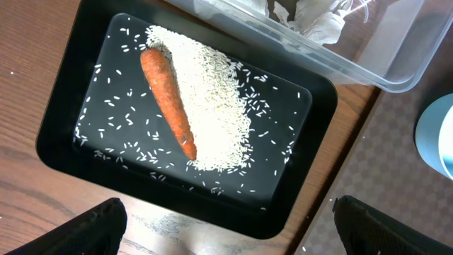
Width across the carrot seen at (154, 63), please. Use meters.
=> I'd put it at 0.024 m.
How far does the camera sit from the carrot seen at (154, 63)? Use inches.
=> 9.3 in from the camera.
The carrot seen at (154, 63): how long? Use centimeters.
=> Somewhere around 12.8 cm.
